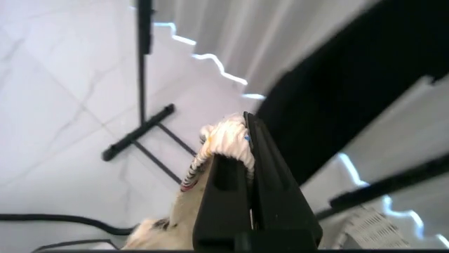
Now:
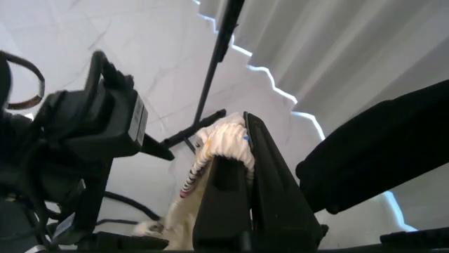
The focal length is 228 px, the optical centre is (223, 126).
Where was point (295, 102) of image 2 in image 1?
[245, 85]
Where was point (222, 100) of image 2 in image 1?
[169, 95]
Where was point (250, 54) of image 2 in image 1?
[194, 42]
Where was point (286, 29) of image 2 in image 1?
[222, 11]
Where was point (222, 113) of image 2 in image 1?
[170, 108]
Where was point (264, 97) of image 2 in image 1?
[214, 84]
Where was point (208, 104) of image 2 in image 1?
[153, 101]
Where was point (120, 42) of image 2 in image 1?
[43, 48]
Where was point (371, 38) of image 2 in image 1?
[301, 10]
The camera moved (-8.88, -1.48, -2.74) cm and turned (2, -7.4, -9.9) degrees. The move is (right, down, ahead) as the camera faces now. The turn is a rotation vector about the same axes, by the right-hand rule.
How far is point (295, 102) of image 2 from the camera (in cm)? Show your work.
Match in image 1: (245, 85)
Lens distortion: small
Corrected for the turn = (245, 85) rotated by (-2, 7.4, 9.9) degrees = (281, 99)
Disparity in x = 281 - 295 = -14 px
Pixels from centre = 281 - 223 = 58 px
Depth = (focal length * move right - pixels from centre * move ahead) / disparity = (228 * (-8.88) - 58 * (-2.74)) / (-14) = (-2024.64 - (-158.92)) / (-14) = -1865.72 / (-14) = 133.3 cm
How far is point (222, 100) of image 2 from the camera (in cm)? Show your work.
Match in image 1: (169, 95)
Lens distortion: small
Corrected for the turn = (169, 95) rotated by (-2, 7.4, 9.9) degrees = (205, 97)
Disparity in x = 205 - 222 = -17 px
Pixels from centre = 205 - 223 = -18 px
Depth = (focal length * move right - pixels from centre * move ahead) / disparity = (228 * (-8.88) - (-18) * (-2.74)) / (-17) = (-2024.64 - 49.32) / (-17) = -2073.96 / (-17) = 122.0 cm
